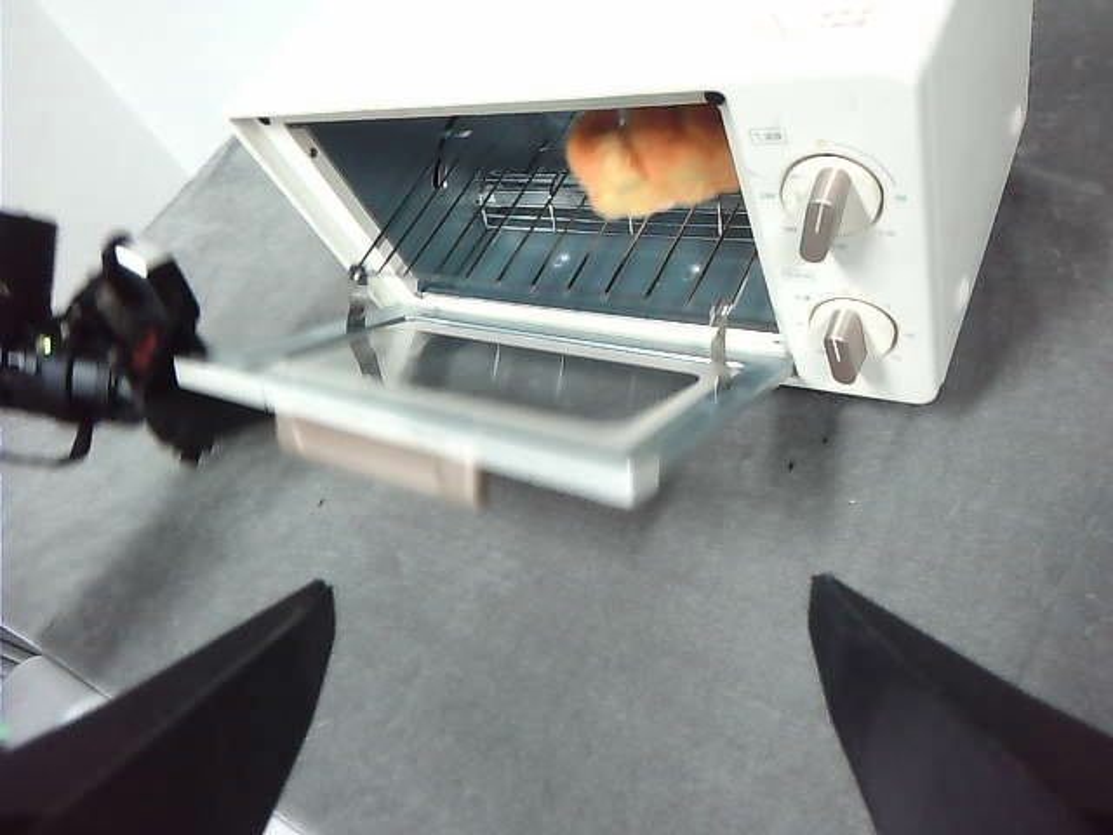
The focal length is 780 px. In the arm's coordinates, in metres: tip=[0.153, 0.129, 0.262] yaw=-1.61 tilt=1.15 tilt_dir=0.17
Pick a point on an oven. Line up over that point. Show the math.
Oven: at (905, 105)
Spot straight below the gripper: below the image
Error right in the image: about 0.091 m
Error up in the image: about 0.177 m
Image right, in the arm's axes = (cos(yaw), sin(yaw)) = (cos(-1.61), sin(-1.61)) = (-0.039, -0.999)
Image up, in the arm's axes = (-sin(yaw), cos(yaw)) = (0.999, -0.039)
Move = error right * image right + error up * image up = 0.091 * (-0.039, -0.999) + 0.177 * (0.999, -0.039) = (0.173, -0.098) m
New position = tip + move = (0.153, 0.129) + (0.173, -0.098) = (0.326, 0.031) m
Length of the move = sqrt(0.173^2 + (-0.098)^2) = 0.199 m
Lined up before the move (within 0.02 m)? 0.199 >= 0.02, so no
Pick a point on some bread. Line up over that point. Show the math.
Bread: at (653, 155)
Spot straight below the gripper: below the image
Error right in the image: about 0.003 m
Error up in the image: about 0.254 m
Image right, in the arm's axes = (cos(yaw), sin(yaw)) = (cos(-1.61), sin(-1.61)) = (-0.039, -0.999)
Image up, in the arm's axes = (-sin(yaw), cos(yaw)) = (0.999, -0.039)
Move = error right * image right + error up * image up = 0.003 * (-0.039, -0.999) + 0.254 * (0.999, -0.039) = (0.254, -0.013) m
New position = tip + move = (0.153, 0.129) + (0.254, -0.013) = (0.407, 0.116) m
Length of the move = sqrt(0.254^2 + (-0.013)^2) = 0.254 m
Lined up before the move (within 0.02 m)? 0.254 >= 0.02, so no
